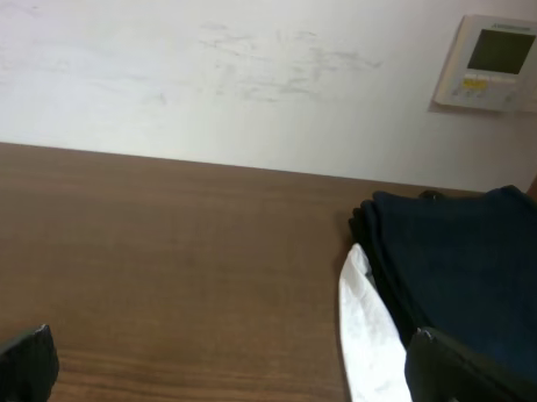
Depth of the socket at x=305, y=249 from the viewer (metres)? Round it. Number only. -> Not visible.
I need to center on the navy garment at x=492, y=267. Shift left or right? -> right
